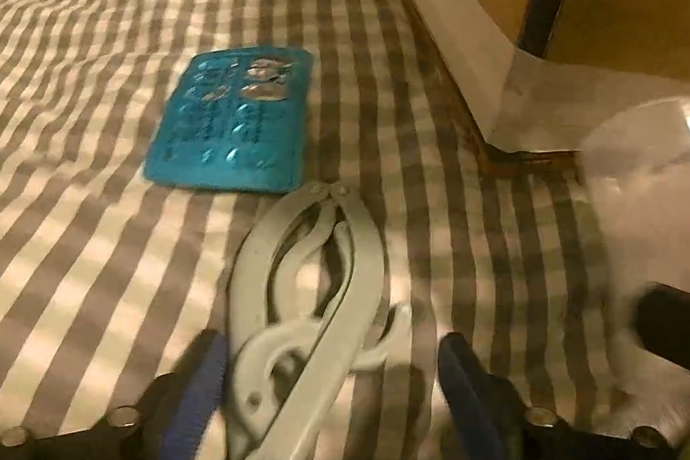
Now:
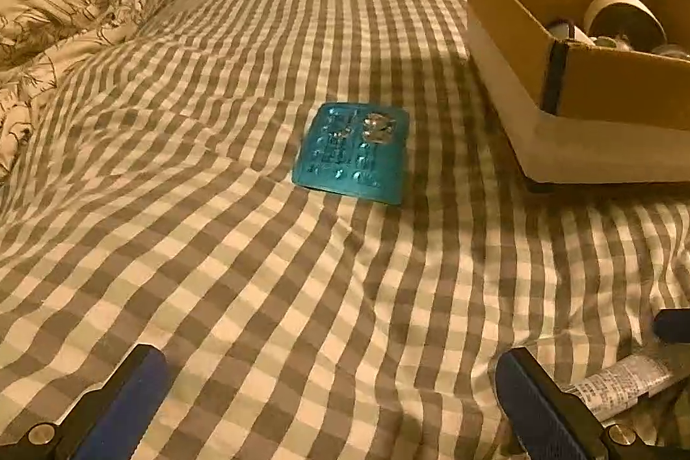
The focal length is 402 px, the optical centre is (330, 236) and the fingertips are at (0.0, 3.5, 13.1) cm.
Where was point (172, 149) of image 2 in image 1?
out of view
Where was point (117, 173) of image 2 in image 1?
out of view
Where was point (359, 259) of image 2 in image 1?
[240, 299]
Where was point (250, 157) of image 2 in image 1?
[92, 148]
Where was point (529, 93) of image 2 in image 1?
[496, 20]
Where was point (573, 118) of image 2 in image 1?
[563, 63]
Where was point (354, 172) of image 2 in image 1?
[229, 150]
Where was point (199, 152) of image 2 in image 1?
[12, 168]
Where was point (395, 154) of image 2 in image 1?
[291, 114]
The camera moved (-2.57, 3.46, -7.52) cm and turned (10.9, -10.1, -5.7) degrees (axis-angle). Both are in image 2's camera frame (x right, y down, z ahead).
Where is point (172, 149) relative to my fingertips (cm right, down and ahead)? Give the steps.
Same point in image 1: out of view, so can't triangulate
Estimated depth ≈ 22.1 cm
Right of the camera ≈ -9.3 cm
Down from the camera ≈ -5.1 cm
From the fingertips = (right, down, depth) − fingertips = (-9.3, -5.1, 22.1) − (0.0, 3.5, 13.1) = (-9.3, -8.6, 9.0) cm
Between the fingers? no
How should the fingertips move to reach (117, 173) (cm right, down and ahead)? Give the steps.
Same point in image 1: out of view, so can't triangulate
Estimated depth ≈ 20.1 cm
Right of the camera ≈ -12.0 cm
Down from the camera ≈ -3.5 cm
From the fingertips = (right, down, depth) − fingertips = (-12.0, -3.5, 20.1) − (0.0, 3.5, 13.1) = (-12.0, -7.0, 7.0) cm
Between the fingers? no
